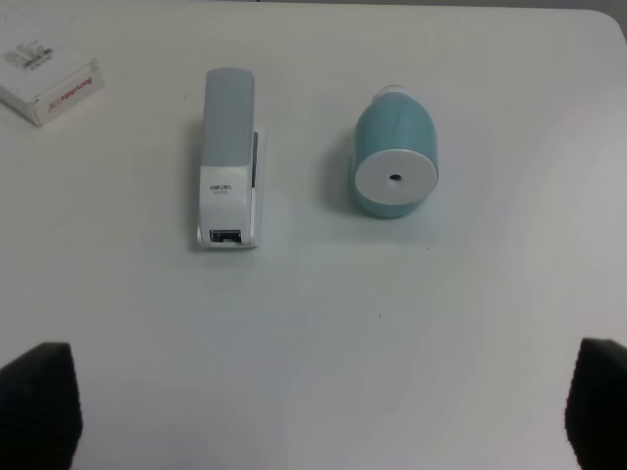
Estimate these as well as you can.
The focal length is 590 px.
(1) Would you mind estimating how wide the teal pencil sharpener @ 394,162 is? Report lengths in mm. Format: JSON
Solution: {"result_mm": 58}
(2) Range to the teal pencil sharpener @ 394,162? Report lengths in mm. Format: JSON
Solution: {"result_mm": 412}
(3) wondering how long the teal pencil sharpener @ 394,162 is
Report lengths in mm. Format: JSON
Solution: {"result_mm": 100}
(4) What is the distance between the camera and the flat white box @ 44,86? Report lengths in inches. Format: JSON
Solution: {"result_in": 20.4}
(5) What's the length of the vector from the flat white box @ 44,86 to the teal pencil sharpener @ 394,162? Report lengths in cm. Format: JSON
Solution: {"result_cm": 31.9}
